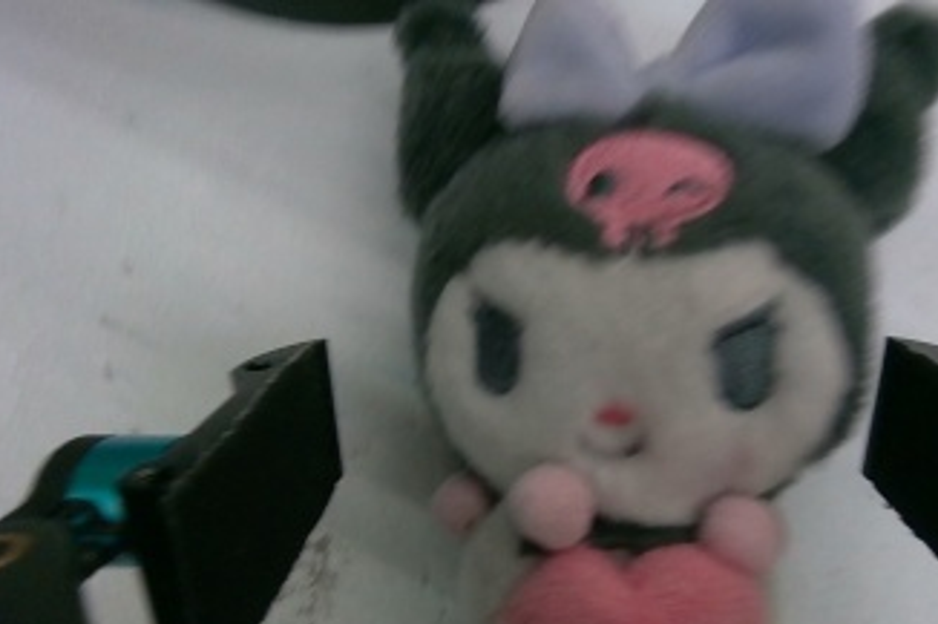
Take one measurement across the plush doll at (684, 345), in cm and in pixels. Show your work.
Physical span ≈ 5.5 cm
Edge pixels: (418, 345), (867, 345)
Apparent span = 867 - 418 = 449 px
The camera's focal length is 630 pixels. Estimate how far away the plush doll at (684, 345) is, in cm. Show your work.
Depth = focal length · physical span / apparent span = 630 · 5.5 / 449 = 7.7 cm
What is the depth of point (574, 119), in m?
0.08
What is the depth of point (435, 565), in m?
0.12
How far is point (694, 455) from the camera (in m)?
0.07
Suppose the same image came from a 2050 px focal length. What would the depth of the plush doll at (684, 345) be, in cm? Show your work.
Depth = focal length · physical span / apparent span = 2050 · 5.5 / 449 = 25.1 cm
